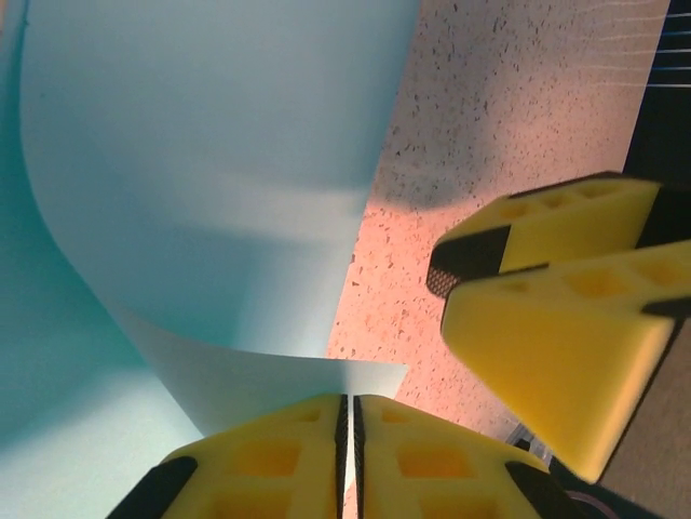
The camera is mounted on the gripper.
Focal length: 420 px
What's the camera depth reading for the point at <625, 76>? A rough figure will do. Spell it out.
thirty-seven centimetres
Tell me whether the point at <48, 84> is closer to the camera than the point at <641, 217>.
yep
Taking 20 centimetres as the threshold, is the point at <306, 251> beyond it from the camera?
nope
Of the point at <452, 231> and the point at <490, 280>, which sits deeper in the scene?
the point at <452, 231>
